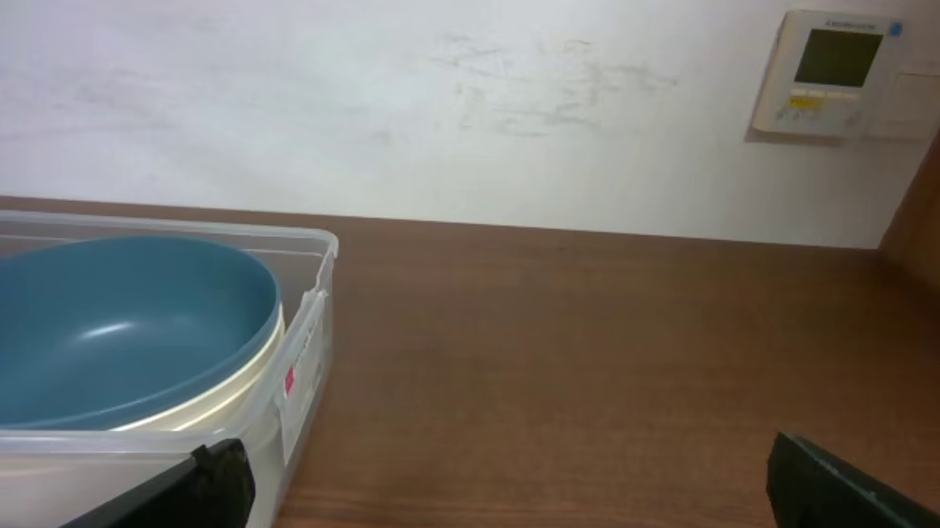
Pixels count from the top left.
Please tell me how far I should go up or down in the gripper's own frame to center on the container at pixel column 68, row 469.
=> 0.074 m down
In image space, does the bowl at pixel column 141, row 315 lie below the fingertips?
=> no
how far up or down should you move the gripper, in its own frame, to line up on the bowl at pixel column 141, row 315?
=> 0.087 m down
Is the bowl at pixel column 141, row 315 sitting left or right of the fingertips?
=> left
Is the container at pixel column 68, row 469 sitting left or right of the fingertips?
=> left
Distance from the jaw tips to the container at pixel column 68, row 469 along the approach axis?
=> approx. 0.072 m
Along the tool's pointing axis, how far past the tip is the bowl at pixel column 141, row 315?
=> approx. 0.218 m
